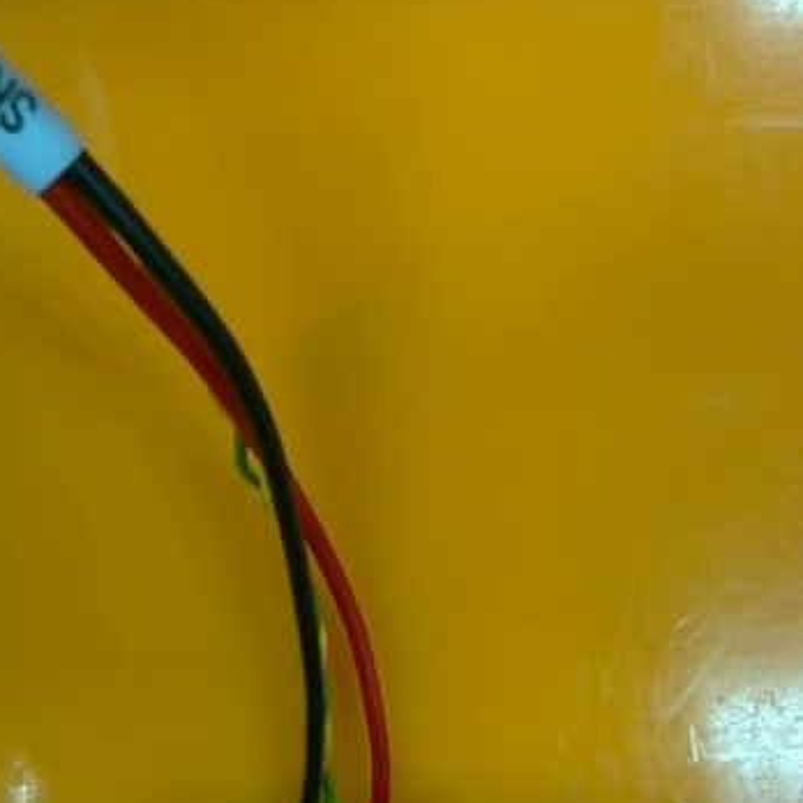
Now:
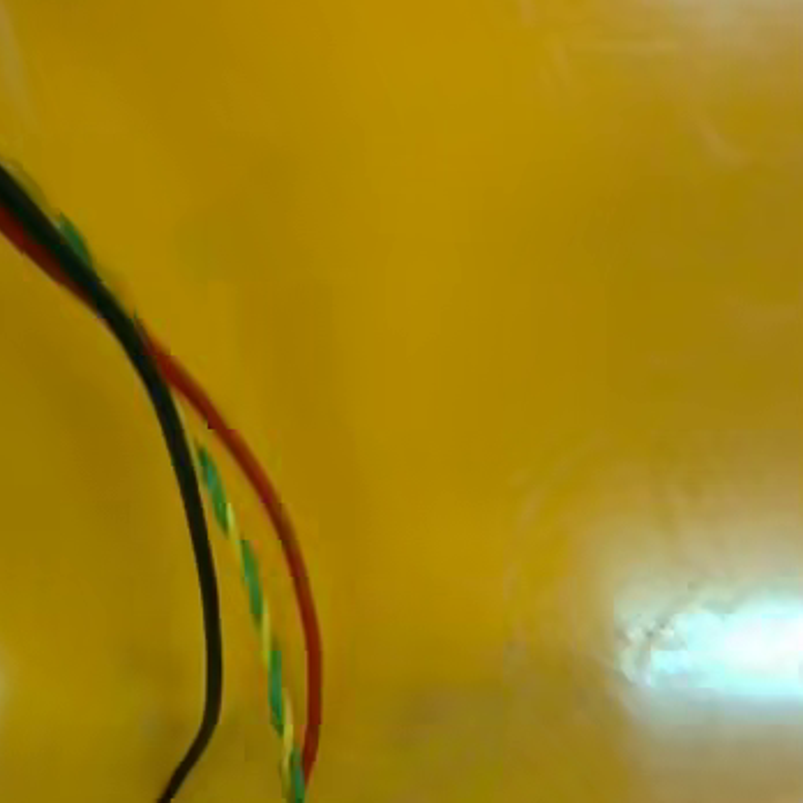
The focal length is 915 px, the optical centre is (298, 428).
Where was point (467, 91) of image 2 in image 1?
[640, 175]
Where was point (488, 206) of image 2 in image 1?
[664, 313]
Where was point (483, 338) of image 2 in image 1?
[655, 471]
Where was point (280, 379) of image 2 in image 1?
[404, 521]
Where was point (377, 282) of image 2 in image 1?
[525, 405]
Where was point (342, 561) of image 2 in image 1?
[475, 740]
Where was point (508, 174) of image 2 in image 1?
[690, 274]
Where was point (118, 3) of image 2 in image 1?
[220, 79]
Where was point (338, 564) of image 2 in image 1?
[469, 742]
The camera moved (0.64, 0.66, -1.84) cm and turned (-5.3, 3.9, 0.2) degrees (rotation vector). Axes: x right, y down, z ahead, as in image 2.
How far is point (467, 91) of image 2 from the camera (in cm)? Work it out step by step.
Match in image 1: (640, 175)
Lens distortion: small
Corrected for the turn = (640, 175) rotated by (5.3, -3.9, -0.2) degrees = (579, 87)
Disparity in x = 579 − 467 = 112 px
Pixels from centre = 579 − 298 = 281 px
Depth = (focal length × move right − pixels from centre × move ahead) ÷ disparity = (915 × 0.64 − 281 × (-1.84)) ÷ 112 = (585.6 − (-517.04)) ÷ 112 = 1102.64 ÷ 112 = 9.8 cm
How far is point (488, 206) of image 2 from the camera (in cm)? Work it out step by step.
Match in image 1: (664, 313)
Lens distortion: small
Corrected for the turn = (664, 313) rotated by (5.3, -3.9, -0.2) degrees = (598, 228)
Disparity in x = 598 − 488 = 110 px
Pixels from centre = 598 − 298 = 300 px
Depth = (focal length × move right − pixels from centre × move ahead) ÷ disparity = (915 × 0.64 − 300 × (-1.84)) ÷ 110 = (585.6 − (-552)) ÷ 110 = 1137.6 ÷ 110 = 10.3 cm
